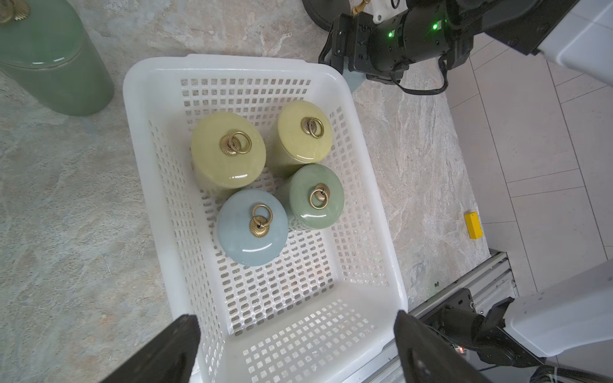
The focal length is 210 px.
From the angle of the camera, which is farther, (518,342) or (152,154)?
(518,342)

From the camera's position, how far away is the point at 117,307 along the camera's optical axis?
0.245 meters

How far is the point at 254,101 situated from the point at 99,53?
0.655ft

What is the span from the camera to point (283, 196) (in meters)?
0.280

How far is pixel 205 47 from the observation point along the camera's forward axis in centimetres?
32.8

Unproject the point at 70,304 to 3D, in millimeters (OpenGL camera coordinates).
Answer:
(-246, -107, -229)

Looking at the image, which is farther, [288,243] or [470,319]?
[470,319]

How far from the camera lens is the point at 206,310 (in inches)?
9.49

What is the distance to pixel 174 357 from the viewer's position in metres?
0.078

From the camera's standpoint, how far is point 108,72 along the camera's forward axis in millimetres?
274

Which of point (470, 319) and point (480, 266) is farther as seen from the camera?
point (480, 266)

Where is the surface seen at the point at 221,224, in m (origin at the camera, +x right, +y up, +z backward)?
(-0.079, -0.025, -0.217)

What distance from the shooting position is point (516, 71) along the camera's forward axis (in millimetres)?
544

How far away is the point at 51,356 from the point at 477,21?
0.538 metres

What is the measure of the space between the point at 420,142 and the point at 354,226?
0.318 metres

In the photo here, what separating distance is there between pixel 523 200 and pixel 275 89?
0.697 m

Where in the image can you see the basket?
[265, 63]

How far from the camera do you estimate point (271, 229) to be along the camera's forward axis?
0.233 meters
